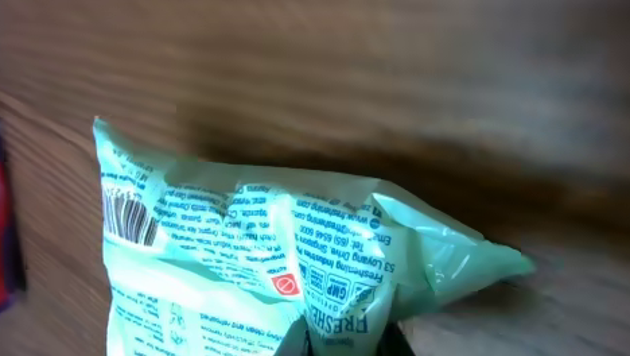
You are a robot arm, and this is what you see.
Query: Say which is nearer to the lens: the barcode near (x=128, y=211) or the point at (x=287, y=204).
(1) the barcode near (x=128, y=211)
(2) the point at (x=287, y=204)
Result: (2) the point at (x=287, y=204)
Query: depth of the packet near (x=229, y=263)
(1) 10.5 cm
(2) 5.3 cm
(3) 1.3 cm
(4) 2.7 cm
Result: (1) 10.5 cm
Query: Please determine whether the point at (x=45, y=33) is closer to the camera than the point at (x=229, y=242).
(1) No
(2) Yes
Result: (1) No
Query: Is it the point at (x=23, y=124) or the point at (x=76, y=72) that's farther from the camera?
(1) the point at (x=76, y=72)
(2) the point at (x=23, y=124)
Result: (2) the point at (x=23, y=124)
Query: How far is the point at (x=560, y=132) from me, looking through this camera?
(1) 9.7 cm
(2) 17.1 cm
(3) 5.5 cm
(4) 3.1 cm
Result: (1) 9.7 cm
